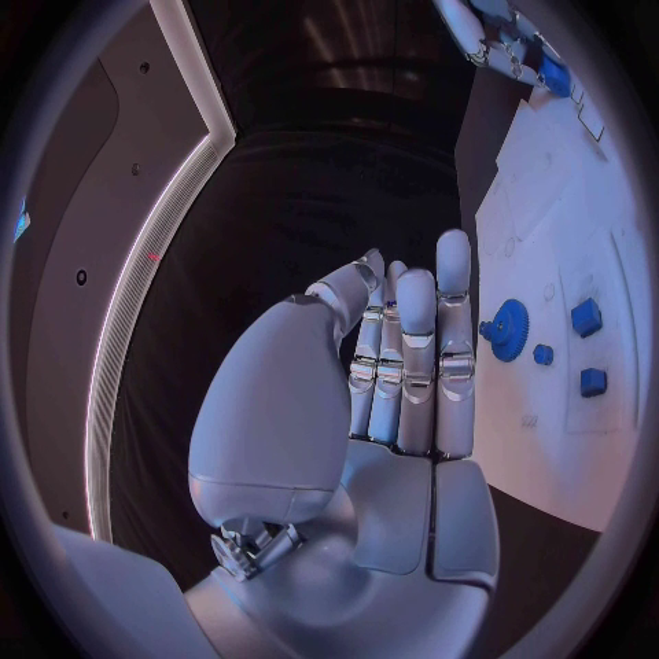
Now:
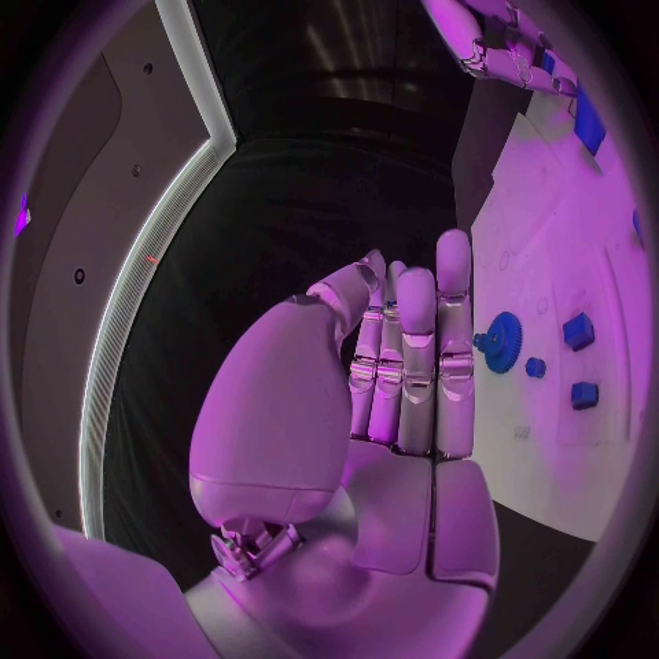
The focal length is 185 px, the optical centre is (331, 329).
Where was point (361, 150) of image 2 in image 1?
[362, 140]
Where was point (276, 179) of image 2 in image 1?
[276, 171]
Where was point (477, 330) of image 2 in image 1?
[482, 318]
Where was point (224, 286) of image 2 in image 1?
[226, 281]
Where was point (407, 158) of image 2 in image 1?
[408, 147]
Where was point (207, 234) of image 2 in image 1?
[208, 229]
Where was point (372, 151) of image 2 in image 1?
[373, 141]
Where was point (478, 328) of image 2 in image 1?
[484, 316]
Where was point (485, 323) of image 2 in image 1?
[491, 311]
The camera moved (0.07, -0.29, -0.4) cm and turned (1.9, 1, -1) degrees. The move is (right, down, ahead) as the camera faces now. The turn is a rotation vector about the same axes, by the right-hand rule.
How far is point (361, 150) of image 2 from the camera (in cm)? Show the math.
Match in image 1: (362, 140)
Lens distortion: too large to triangulate
Depth ≈ 95.2 cm
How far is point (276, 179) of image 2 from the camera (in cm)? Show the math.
Match in image 1: (276, 171)
Lens distortion: too large to triangulate
Depth ≈ 101.0 cm
